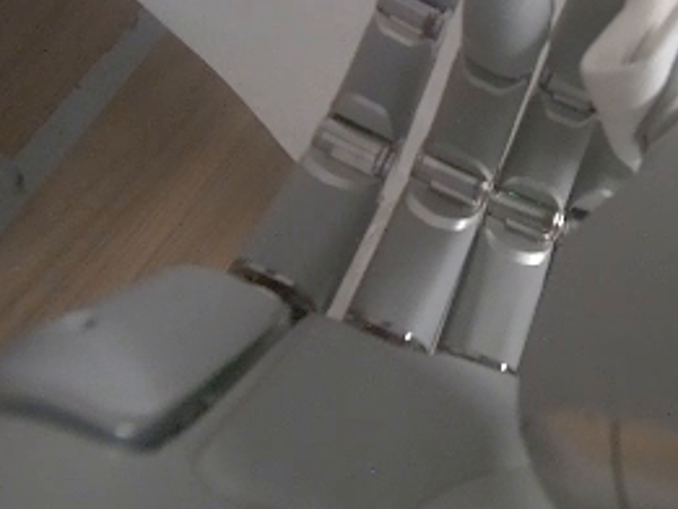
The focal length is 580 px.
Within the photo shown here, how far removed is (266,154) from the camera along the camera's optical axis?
45.1 centimetres

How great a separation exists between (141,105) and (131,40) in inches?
1.29

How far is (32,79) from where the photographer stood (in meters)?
0.301

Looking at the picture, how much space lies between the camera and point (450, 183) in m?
0.108

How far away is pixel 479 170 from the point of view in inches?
4.20

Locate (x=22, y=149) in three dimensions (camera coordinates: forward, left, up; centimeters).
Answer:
(31.0, 13.3, 4.5)

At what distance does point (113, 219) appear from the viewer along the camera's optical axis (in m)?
0.362

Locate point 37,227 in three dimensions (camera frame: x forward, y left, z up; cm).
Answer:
(33.1, 13.5, 1.3)

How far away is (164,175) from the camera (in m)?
0.381

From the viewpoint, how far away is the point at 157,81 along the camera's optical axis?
35.1cm

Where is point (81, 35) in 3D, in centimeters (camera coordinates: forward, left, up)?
(31.0, 11.2, 9.5)

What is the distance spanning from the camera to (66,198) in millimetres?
335

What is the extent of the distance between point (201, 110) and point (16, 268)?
0.122 meters

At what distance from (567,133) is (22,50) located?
10.29 inches

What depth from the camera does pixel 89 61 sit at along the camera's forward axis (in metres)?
0.318
